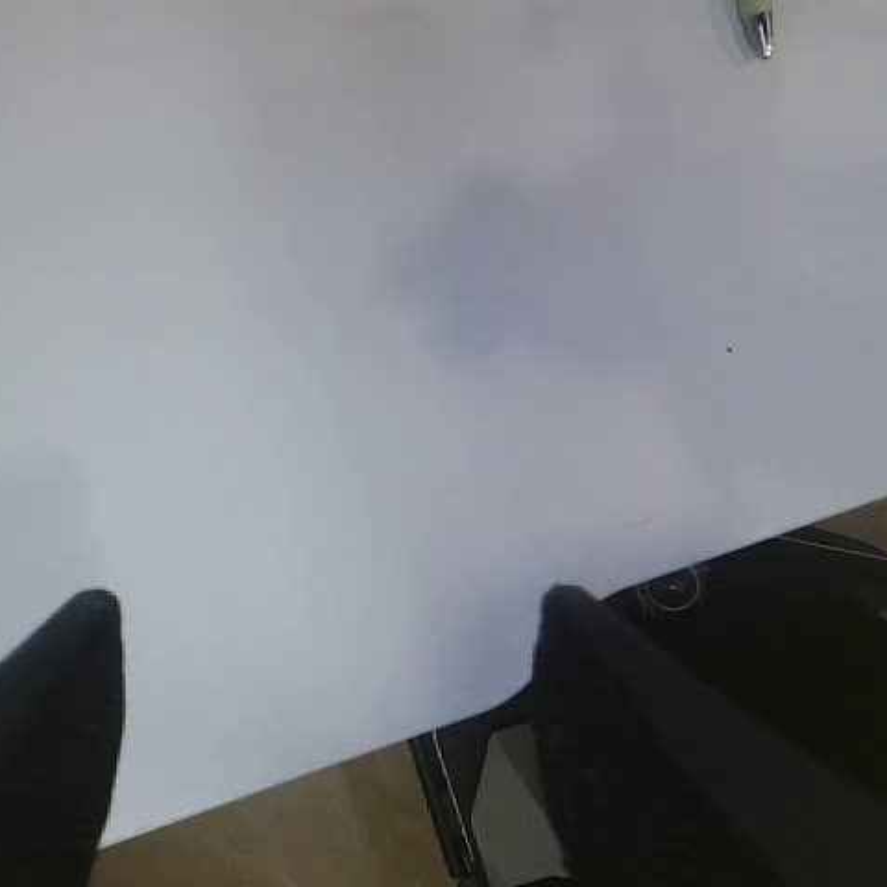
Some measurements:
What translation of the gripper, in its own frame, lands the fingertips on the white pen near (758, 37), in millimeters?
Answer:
166 millimetres right; 81 millimetres up; 279 millimetres forward
